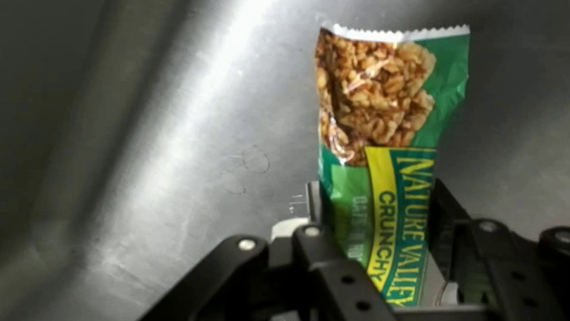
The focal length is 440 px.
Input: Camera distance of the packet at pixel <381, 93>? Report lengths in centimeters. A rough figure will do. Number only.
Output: 13
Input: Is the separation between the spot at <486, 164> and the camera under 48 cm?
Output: Yes.
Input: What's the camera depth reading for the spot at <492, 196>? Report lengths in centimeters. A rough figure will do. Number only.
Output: 22
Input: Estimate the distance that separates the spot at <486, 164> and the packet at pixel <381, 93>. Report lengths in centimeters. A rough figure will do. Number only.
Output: 11
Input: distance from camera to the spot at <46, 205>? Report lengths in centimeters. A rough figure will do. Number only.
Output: 27
